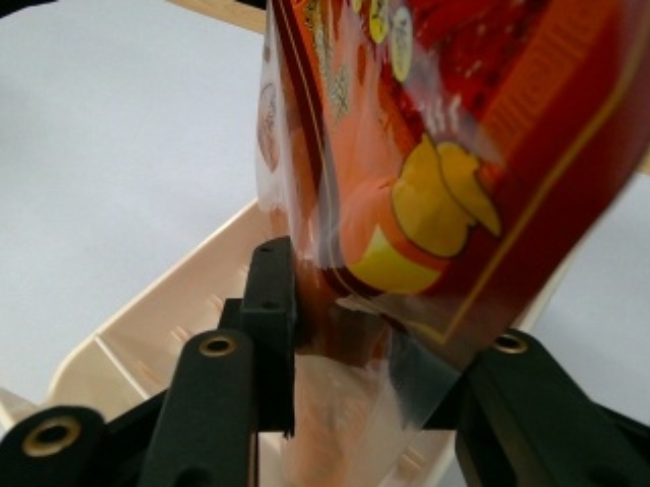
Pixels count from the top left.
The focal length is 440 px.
As seen in the photo, which lies farther from the camera: the spot at pixel (281, 279) or the spot at pixel (248, 183)?
The spot at pixel (248, 183)
Quick one: the spot at pixel (27, 230) nearer the lens than the spot at pixel (476, 402)? (Y/N)
N
Give me the depth of the spot at pixel (181, 343). Give it in centimeters. No need to be exact.
23 cm
Does the gap between the lens and the spot at pixel (555, 199) exceed 10 cm? (Y/N)
N
